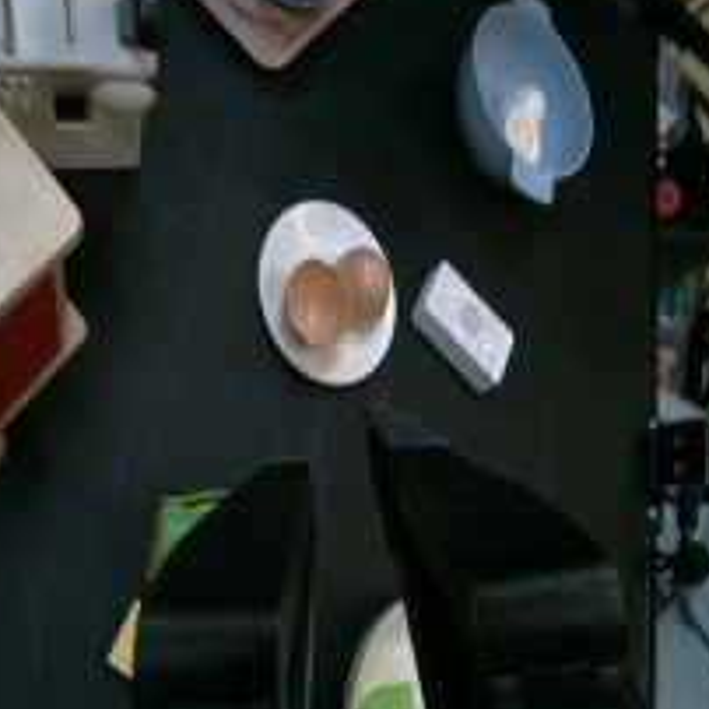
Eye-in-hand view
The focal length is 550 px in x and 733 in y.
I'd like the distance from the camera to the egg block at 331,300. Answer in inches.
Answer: 15.3 inches
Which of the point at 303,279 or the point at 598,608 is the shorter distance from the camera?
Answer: the point at 598,608
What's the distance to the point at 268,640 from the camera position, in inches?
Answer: 2.7 inches
